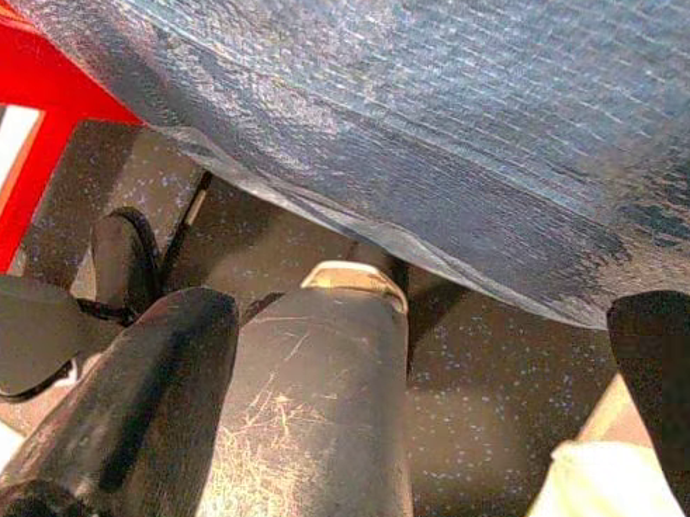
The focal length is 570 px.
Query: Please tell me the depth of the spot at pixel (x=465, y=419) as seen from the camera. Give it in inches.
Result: 24.2 inches.
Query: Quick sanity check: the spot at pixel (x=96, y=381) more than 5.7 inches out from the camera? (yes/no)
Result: no
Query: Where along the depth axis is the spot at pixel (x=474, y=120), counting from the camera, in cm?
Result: The depth is 9.9 centimetres.
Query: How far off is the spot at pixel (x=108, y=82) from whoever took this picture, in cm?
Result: Looks like 26.6 centimetres.
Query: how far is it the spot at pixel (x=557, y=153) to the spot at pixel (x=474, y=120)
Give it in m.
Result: Just about 0.016 metres.
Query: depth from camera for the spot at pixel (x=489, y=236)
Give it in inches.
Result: 6.1 inches, roughly.
